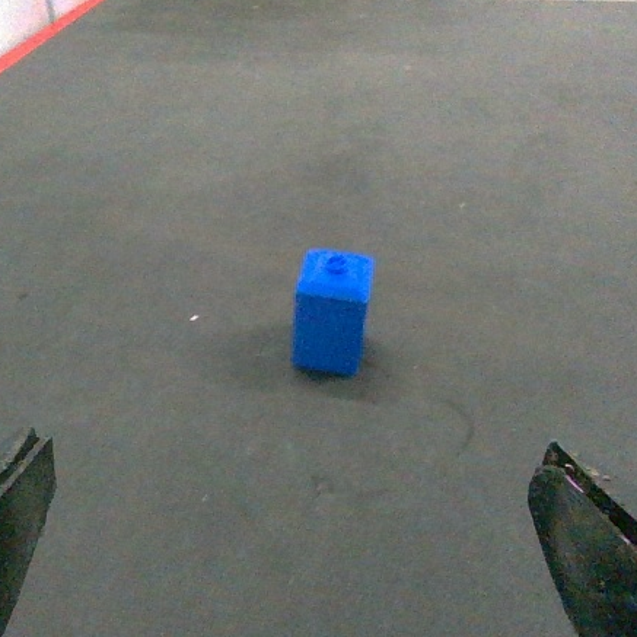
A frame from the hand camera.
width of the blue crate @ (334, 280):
4 centimetres
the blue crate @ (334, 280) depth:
37 centimetres
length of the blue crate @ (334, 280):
8 centimetres
